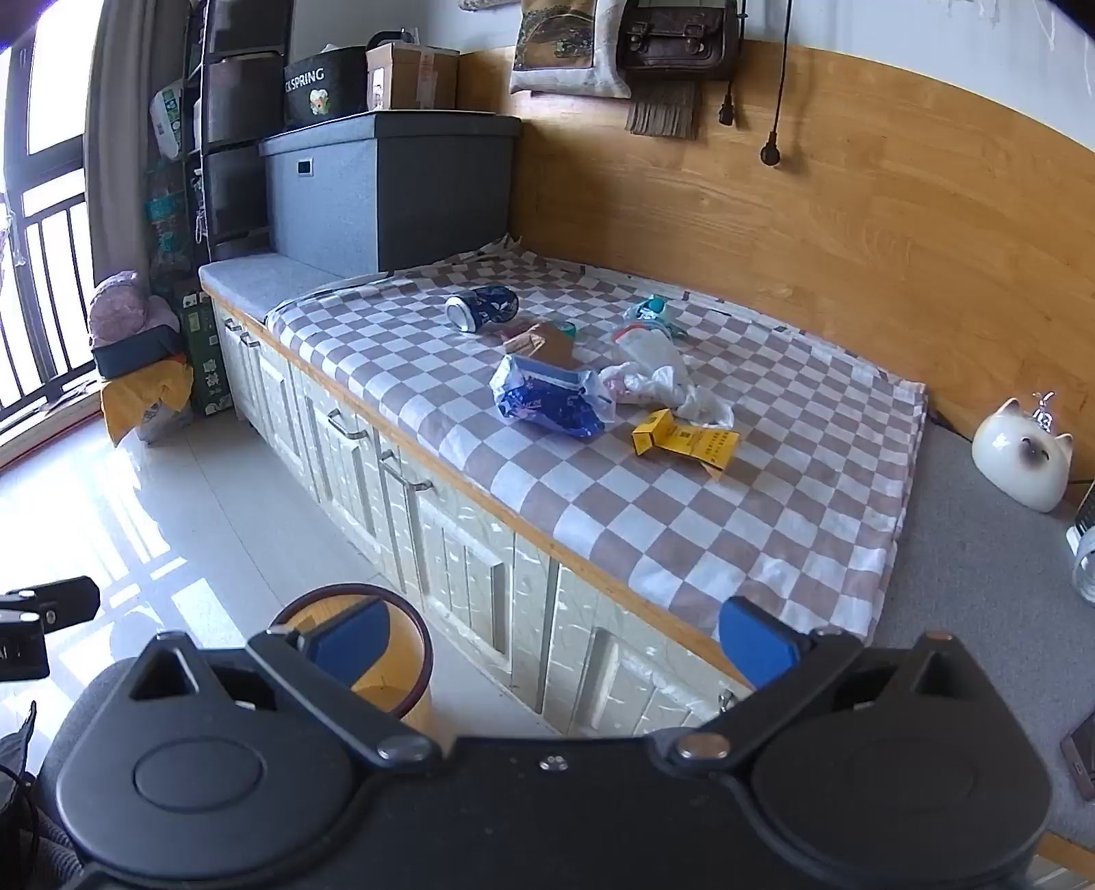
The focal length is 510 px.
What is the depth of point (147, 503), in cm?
112.9
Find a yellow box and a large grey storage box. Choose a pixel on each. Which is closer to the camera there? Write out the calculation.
Yellow box: pixel (712, 446), depth ≈ 48.3 cm
Large grey storage box: pixel (378, 189), depth ≈ 80.7 cm
Comparison: 48.3 < 80.7
Answer: yellow box
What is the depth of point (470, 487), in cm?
52.8
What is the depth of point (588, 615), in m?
0.531
